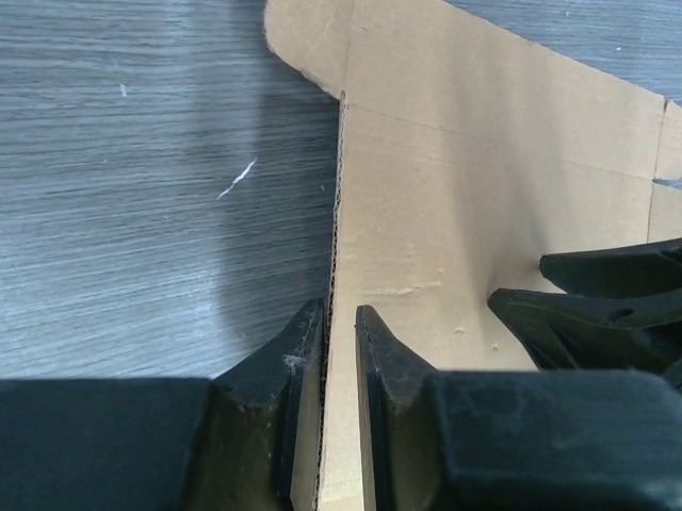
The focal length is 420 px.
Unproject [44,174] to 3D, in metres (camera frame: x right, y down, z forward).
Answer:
(-0.114, -0.032, 0.158)

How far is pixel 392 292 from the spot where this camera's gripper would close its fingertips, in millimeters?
75

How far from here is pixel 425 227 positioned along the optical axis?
0.720ft

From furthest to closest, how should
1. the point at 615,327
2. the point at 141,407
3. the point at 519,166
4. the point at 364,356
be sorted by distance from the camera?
the point at 519,166 > the point at 615,327 > the point at 364,356 > the point at 141,407

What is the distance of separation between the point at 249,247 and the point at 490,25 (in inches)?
6.73

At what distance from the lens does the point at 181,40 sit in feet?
0.537

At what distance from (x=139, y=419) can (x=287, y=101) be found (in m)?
0.177

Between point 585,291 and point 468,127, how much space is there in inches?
4.32

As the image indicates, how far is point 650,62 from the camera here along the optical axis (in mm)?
280

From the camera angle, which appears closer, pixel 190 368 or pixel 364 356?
pixel 364 356

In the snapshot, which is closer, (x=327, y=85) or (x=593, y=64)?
(x=327, y=85)

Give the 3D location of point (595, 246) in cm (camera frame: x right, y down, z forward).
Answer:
(17.3, -0.8, 28.2)

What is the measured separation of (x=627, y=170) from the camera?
0.285 meters

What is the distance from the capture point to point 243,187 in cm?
19.2

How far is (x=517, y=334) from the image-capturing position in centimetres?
21.7

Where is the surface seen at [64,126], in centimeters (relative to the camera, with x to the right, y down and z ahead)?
(-10.5, -5.0, 15.6)

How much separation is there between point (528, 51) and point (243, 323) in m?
0.215

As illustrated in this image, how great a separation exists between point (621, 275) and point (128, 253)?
0.761 ft

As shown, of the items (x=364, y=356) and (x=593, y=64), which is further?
(x=593, y=64)

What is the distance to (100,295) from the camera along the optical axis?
18.1 centimetres

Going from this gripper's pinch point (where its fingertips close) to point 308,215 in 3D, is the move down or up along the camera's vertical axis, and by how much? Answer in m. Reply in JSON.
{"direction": "up", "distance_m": 0.038}

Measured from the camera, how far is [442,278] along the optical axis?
0.230m

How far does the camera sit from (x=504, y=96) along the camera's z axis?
8.98 inches

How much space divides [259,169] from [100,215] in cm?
6.9

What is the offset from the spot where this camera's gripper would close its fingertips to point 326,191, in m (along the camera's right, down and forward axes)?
(-0.005, -0.050, 0.061)

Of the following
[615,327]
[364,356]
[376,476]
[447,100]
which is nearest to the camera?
[376,476]

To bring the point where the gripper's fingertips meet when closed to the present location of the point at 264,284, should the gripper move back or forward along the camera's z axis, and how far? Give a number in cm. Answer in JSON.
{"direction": "forward", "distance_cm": 6.2}
